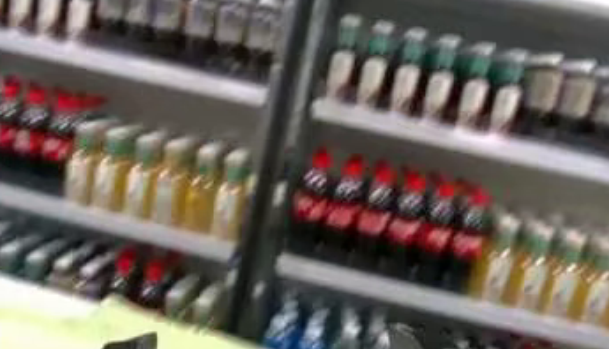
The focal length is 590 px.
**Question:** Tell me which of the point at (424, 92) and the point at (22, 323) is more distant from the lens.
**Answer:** The point at (424, 92) is more distant.

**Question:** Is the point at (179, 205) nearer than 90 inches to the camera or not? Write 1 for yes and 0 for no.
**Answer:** 1

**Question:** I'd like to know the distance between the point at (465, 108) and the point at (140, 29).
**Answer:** I get 21.9 inches.

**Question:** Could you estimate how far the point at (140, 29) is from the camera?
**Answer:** About 39.7 inches.

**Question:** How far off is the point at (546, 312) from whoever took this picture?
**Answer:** Close to 36.9 inches.

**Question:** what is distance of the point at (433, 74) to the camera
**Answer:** 37.3 inches, roughly.

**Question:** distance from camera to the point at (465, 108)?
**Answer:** I'd estimate 37.3 inches.

